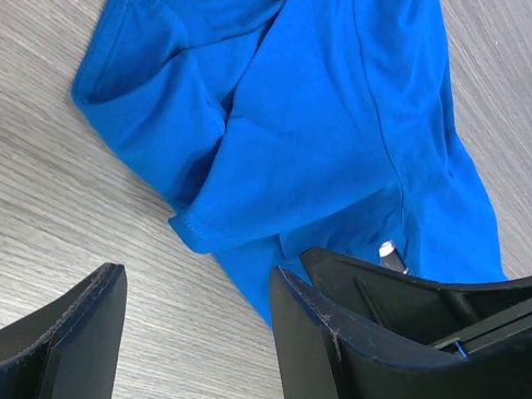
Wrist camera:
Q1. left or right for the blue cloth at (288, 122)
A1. Right, no doubt.

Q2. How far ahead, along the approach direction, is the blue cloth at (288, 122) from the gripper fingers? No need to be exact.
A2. Around 5in forward.

